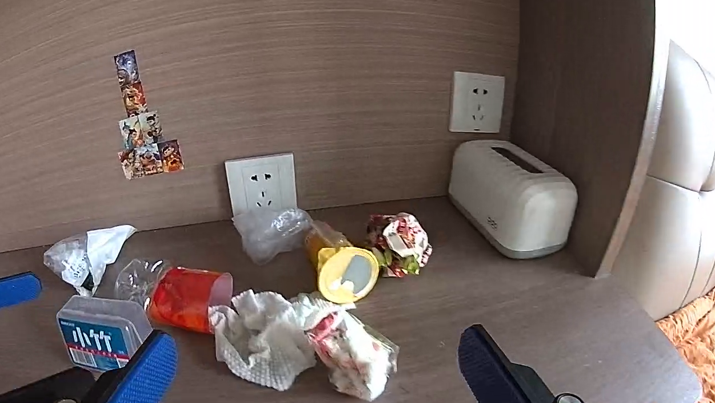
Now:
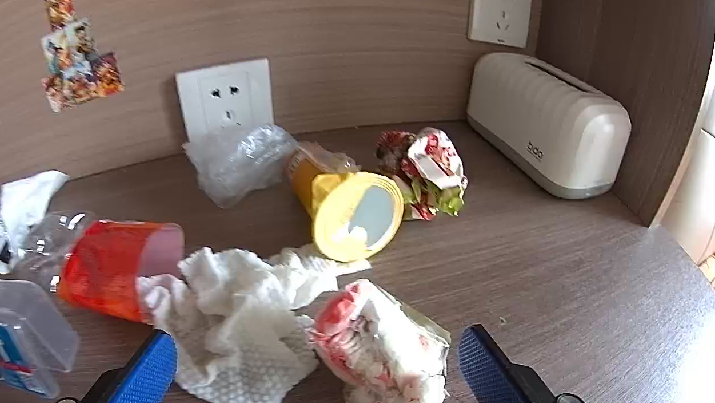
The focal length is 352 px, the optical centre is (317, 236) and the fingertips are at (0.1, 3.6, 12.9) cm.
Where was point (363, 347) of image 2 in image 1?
[338, 345]
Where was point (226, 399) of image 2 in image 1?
[258, 378]
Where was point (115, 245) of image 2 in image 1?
[190, 284]
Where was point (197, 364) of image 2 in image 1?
[242, 357]
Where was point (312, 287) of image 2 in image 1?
[316, 316]
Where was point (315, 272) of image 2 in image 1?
[318, 307]
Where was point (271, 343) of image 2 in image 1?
[289, 346]
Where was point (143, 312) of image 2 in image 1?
[209, 326]
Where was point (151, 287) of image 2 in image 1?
[213, 312]
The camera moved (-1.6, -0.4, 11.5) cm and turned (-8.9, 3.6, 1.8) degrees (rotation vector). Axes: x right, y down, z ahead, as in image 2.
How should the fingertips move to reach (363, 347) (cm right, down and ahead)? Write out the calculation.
Same point in image 1: (338, 345)
Lens distortion: small
Corrected for the turn = (338, 345) rotated by (8.9, -3.6, -1.8) degrees = (318, 287)
Shift in y = 287 - 347 = -60 px
Pixels from centre = 287 - 236 = 51 px
Depth = (focal length × move down - pixels from centre × move ahead) / shift = (352 × (-0.4) - 51 × 11.5) / (-60) = (-140.8 - 586.5) / (-60) = -727.3 / (-60) = 12.1 cm
Right of the camera ≈ 1.6 cm
Down from the camera ≈ 4.0 cm
From the fingertips = (right, down, depth) - fingertips = (1.6, 4.0, 12.1) - (0.1, 3.6, 12.9) = (1.5, 0.4, -0.8) cm
Between the fingers? yes
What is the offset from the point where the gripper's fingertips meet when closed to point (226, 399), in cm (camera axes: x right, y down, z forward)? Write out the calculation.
Same point in image 1: (258, 378)
Lens distortion: large, but it has little effect on this depth
Corrected for the turn = (258, 378) rotated by (8.9, -3.6, -1.8) degrees = (242, 321)
Shift in y = 321 - 399 = -78 px
Pixels from centre = 321 - 236 = 85 px
Depth = (focal length × move down - pixels from centre × move ahead) / shift = (352 × (-0.4) - 85 × 11.5) / (-78) = (-140.8 - 977.5) / (-78) = -1118.3 / (-78) = 14.3 cm
Right of the camera ≈ -4.2 cm
Down from the camera ≈ 7.3 cm
From the fingertips = (right, down, depth) - fingertips = (-4.2, 7.3, 14.3) - (0.1, 3.6, 12.9) = (-4.3, 3.7, 1.4) cm
Between the fingers? no
